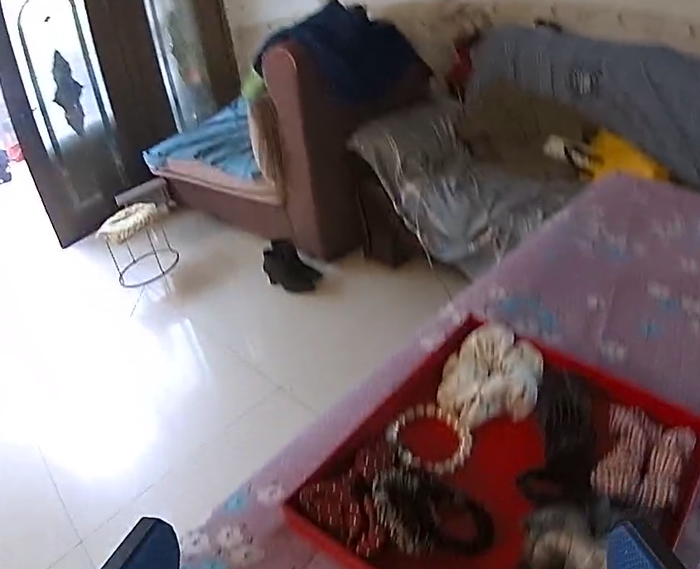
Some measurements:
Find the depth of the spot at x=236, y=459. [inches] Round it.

The spot at x=236, y=459 sits about 54 in away.

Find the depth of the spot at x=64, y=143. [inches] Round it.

The spot at x=64, y=143 sits about 115 in away.

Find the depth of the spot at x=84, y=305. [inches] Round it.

The spot at x=84, y=305 sits about 92 in away.

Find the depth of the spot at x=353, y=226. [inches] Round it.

The spot at x=353, y=226 sits about 83 in away.

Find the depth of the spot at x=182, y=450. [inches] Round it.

The spot at x=182, y=450 sits about 57 in away.

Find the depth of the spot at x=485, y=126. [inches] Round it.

The spot at x=485, y=126 sits about 71 in away.

